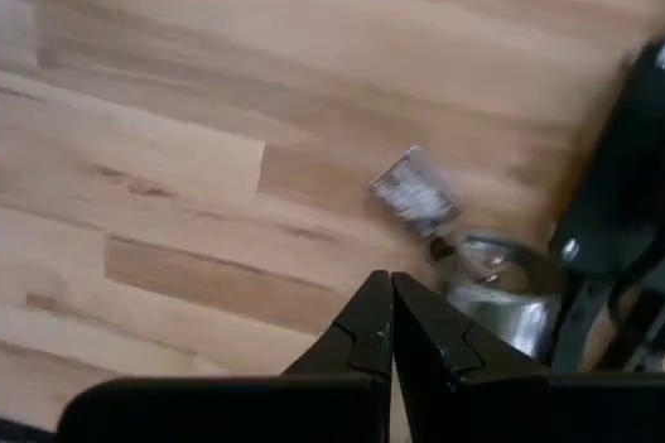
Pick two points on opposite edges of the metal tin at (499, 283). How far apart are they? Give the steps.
True span: about 7.4 cm
Edge pixels: (446, 252), (556, 317)
Span in the image = sqrt((556 - 446)^2 + (317 - 252)^2) = 128 px
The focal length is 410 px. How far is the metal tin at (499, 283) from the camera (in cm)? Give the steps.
Distance from the camera = focal length * true span / span in the image = 410 * 7.4 / 128 = 23.7 cm
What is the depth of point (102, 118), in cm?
25.2
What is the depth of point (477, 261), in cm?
24.7
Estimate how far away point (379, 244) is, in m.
0.265
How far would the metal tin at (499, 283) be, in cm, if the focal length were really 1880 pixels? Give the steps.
Distance from the camera = focal length * true span / span in the image = 1880 * 7.4 / 128 = 108.7 cm
